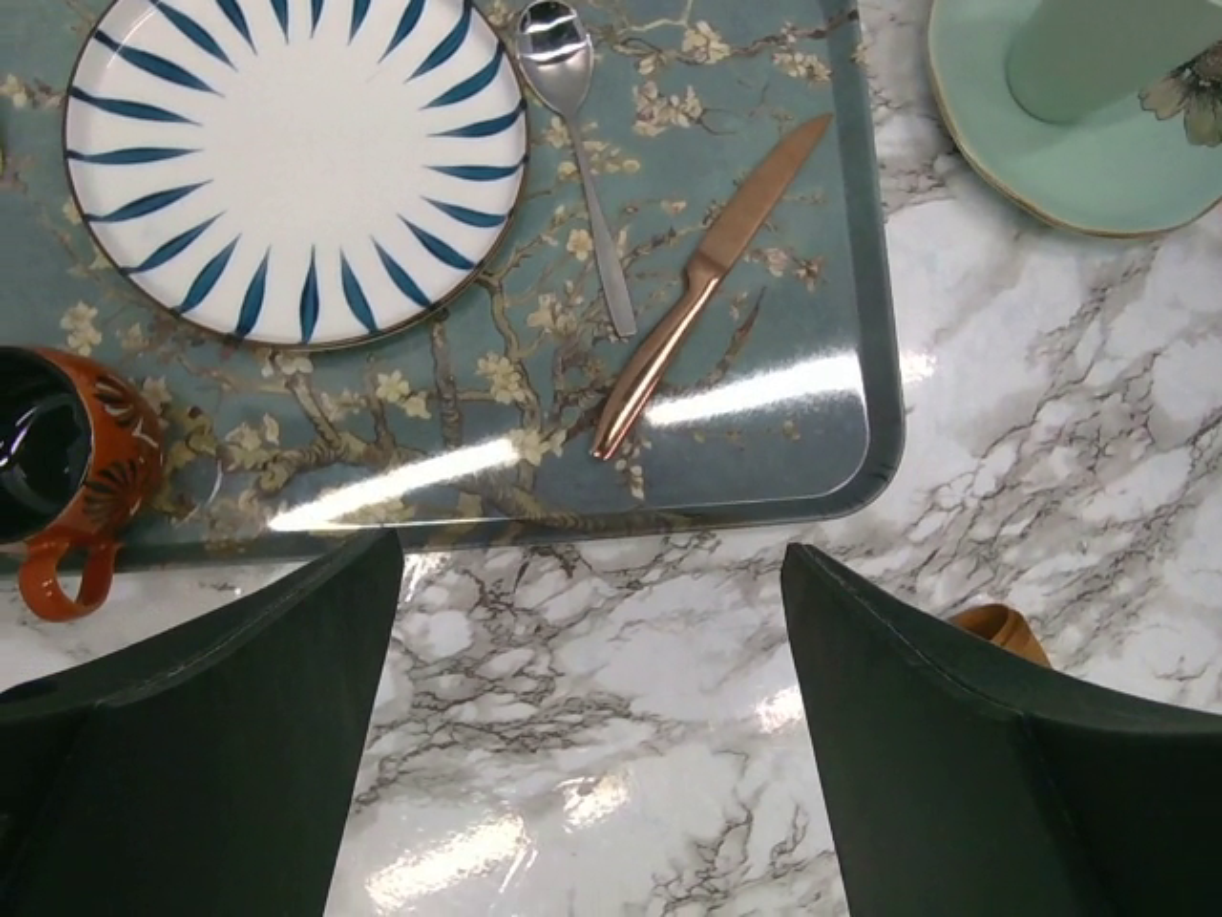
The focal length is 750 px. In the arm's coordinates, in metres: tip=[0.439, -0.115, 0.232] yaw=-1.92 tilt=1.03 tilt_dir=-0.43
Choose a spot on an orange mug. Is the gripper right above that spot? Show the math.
Orange mug: at (48, 402)
Where the gripper would land: (545, 571)
Gap right in the image ≈ -0.213 m
Gap up in the image ≈ 0.070 m
Image right, in the arm's axes = (cos(yaw), sin(yaw)) = (cos(-1.92), sin(-1.92)) = (-0.342, -0.940)
Image up, in the arm's axes = (-sin(yaw), cos(yaw)) = (0.940, -0.342)
Move = gap right * image right + gap up * image up = -0.213 * (-0.342, -0.940) + 0.070 * (0.940, -0.342) = (0.139, 0.176) m
New position = tip + move = (0.439, -0.115) + (0.139, 0.176) = (0.578, 0.061) m
Length of the move = sqrt(0.139^2 + 0.176^2) = 0.224 m
Lined up (within 0.02 m)? 0.224 >= 0.02, so no
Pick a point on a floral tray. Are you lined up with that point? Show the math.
Floral tray: at (443, 430)
Where the gripper would land: (545, 571)
Gap right in the image ≈ -0.048 m
Gap up in the image ≈ 0.065 m
Image right, in the arm's axes = (cos(yaw), sin(yaw)) = (cos(-1.92), sin(-1.92)) = (-0.342, -0.940)
Image up, in the arm's axes = (-sin(yaw), cos(yaw)) = (0.940, -0.342)
Move = gap right * image right + gap up * image up = -0.048 * (-0.342, -0.940) + 0.065 * (0.940, -0.342) = (0.078, 0.023) m
New position = tip + move = (0.439, -0.115) + (0.078, 0.023) = (0.517, -0.092) m
Length of the move = sqrt(0.078^2 + 0.023^2) = 0.081 m
Lined up (within 0.02 m)? 0.081 >= 0.02, so no
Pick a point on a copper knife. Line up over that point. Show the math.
Copper knife: at (753, 201)
Where the gripper would land: (545, 571)
Gap right in the image ≈ 0.101 m
Gap up in the image ≈ 0.185 m
Image right, in the arm's axes = (cos(yaw), sin(yaw)) = (cos(-1.92), sin(-1.92)) = (-0.342, -0.940)
Image up, in the arm's axes = (-sin(yaw), cos(yaw)) = (0.940, -0.342)
Move = gap right * image right + gap up * image up = 0.101 * (-0.342, -0.940) + 0.185 * (0.940, -0.342) = (0.139, -0.158) m
New position = tip + move = (0.439, -0.115) + (0.139, -0.158) = (0.578, -0.273) m
Length of the move = sqrt(0.139^2 + (-0.158)^2) = 0.210 m
Lined up already (within 0.02 m)? 0.210 >= 0.02, so no
